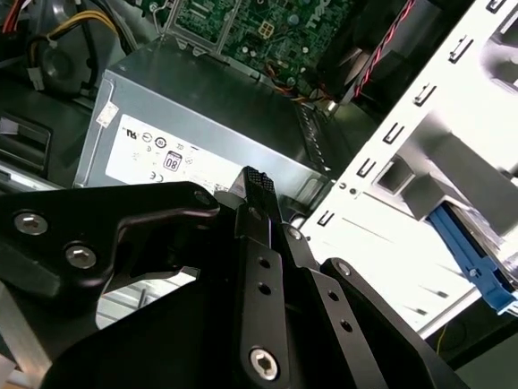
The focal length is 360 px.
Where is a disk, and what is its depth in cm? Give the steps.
Pixel: (472, 260)
Opposite edges: (461, 268), (483, 250)
Apparent span = sqrt((483 - 461)^2 + (268 - 250)^2) = 28 px
Real span: about 2.3 cm
Distance = focal length * real span / apparent span = 360 * 2.3 / 28 = 29.6 cm
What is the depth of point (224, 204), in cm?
12.9
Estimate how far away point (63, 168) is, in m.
0.250
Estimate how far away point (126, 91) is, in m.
0.189
